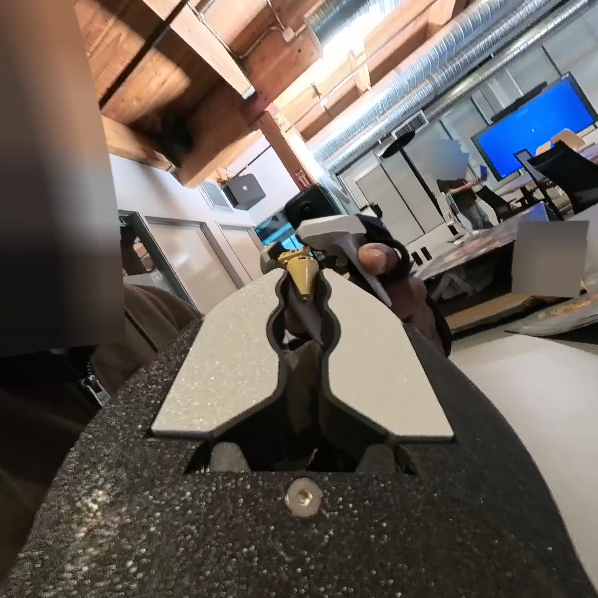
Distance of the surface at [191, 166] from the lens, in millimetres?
Estimated at 3446 mm.
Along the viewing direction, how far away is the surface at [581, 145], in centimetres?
273.2 cm, roughly.
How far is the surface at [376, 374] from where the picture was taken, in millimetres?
It's about 78 mm away.
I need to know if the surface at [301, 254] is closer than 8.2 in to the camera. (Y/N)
Y.
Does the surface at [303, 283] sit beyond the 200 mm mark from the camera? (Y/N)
N.
